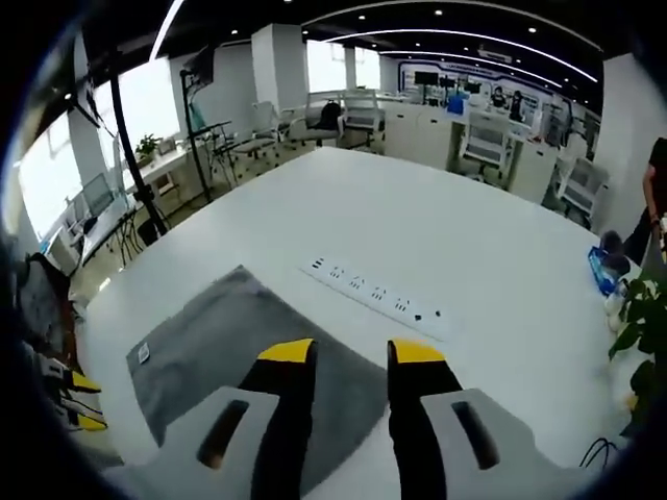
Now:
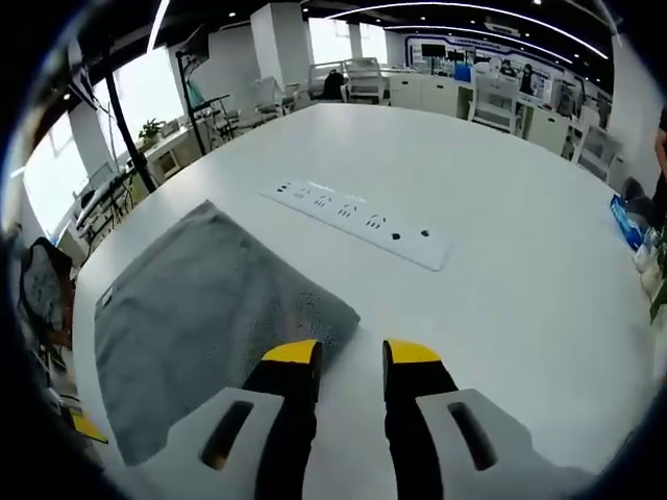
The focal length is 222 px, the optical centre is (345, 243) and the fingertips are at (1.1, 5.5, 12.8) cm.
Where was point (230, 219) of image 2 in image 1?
[271, 292]
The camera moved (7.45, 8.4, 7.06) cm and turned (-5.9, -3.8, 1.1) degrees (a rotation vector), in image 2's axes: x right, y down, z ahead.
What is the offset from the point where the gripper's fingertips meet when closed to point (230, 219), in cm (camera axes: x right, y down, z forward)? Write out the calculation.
In image 1: (271, 292)
Lens distortion: too large to triangulate
Depth by eye ≈ 28.4 cm
Right of the camera ≈ -16.3 cm
Down from the camera ≈ -3.5 cm
From the fingertips = (right, down, depth) - fingertips = (-16.3, -3.5, 28.4) - (1.1, 5.5, 12.8) = (-17.4, -9.0, 15.6) cm
Is that point where the fingertips would close? no
